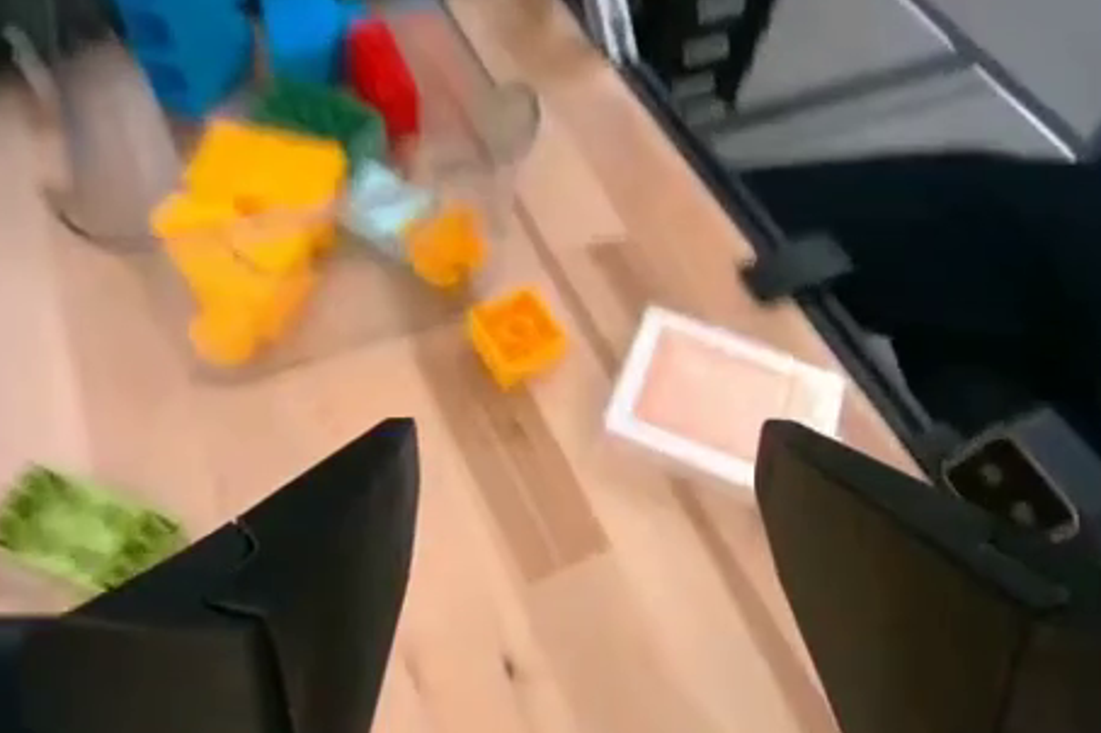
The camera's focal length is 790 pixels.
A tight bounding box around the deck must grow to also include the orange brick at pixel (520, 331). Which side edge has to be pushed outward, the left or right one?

Left.

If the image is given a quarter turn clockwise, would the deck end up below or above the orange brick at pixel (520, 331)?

Below.

